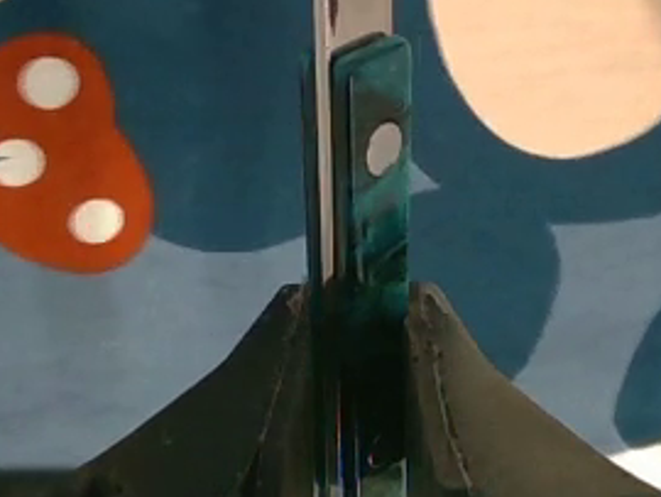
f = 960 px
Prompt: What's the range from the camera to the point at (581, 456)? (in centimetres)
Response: about 8.3 centimetres

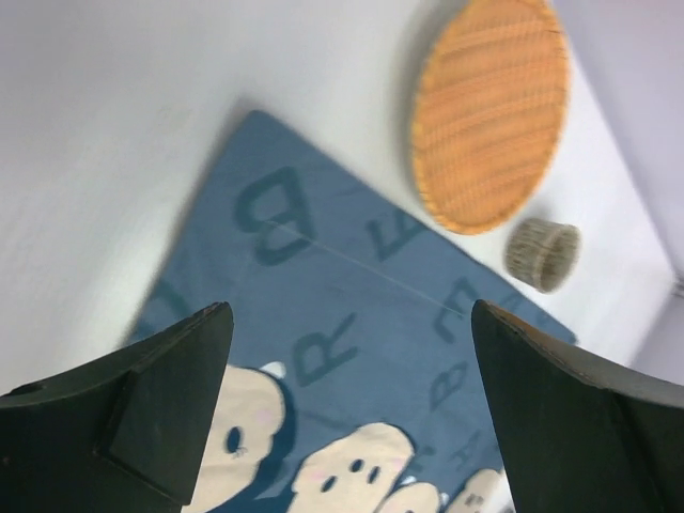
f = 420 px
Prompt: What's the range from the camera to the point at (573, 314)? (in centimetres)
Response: about 56.8 centimetres

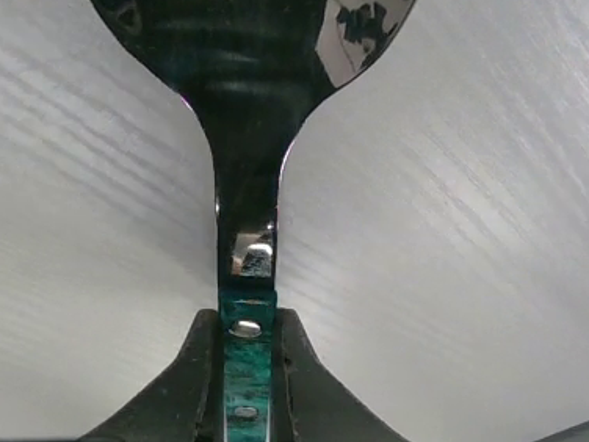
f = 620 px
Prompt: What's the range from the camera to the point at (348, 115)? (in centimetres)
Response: about 12.6 centimetres

